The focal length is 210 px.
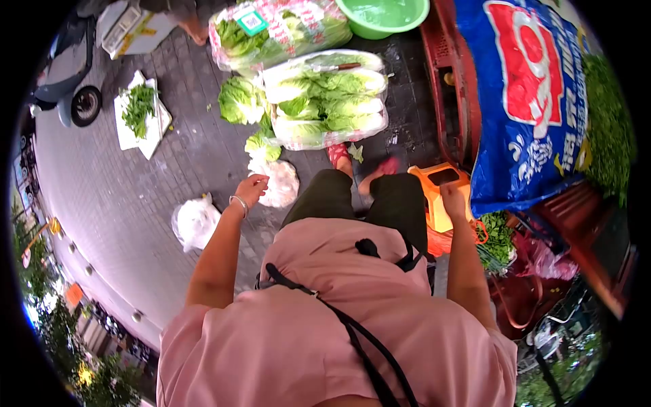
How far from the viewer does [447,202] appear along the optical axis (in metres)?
0.46

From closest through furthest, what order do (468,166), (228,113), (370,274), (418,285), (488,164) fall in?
(370,274), (418,285), (488,164), (468,166), (228,113)

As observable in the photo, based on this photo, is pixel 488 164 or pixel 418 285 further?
pixel 488 164

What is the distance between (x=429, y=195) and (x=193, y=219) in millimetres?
1272

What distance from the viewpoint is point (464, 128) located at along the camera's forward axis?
657 millimetres

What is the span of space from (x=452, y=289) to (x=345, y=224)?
25.7cm

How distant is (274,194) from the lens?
1.08 m

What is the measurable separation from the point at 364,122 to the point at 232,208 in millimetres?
607

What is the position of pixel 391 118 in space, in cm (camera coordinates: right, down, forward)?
(31.8, -42.8, 93.0)

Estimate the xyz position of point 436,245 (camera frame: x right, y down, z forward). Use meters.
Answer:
(0.674, 0.243, 1.145)

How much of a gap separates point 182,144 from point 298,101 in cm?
80.7

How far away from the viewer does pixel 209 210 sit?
1.16 meters

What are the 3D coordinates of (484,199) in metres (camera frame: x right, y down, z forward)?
(0.556, -0.022, 0.581)

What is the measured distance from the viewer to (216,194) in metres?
1.16

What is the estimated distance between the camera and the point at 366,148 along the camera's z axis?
1.02 m

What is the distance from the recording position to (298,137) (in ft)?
2.53

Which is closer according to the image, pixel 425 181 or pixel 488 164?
pixel 488 164

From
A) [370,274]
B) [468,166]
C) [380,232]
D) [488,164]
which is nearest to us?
[370,274]

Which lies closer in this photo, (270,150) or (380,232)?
(380,232)

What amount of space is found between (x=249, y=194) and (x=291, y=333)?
37.1 centimetres

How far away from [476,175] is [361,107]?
0.52m

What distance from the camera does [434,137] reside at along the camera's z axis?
0.97m

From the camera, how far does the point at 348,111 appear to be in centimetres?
77.8
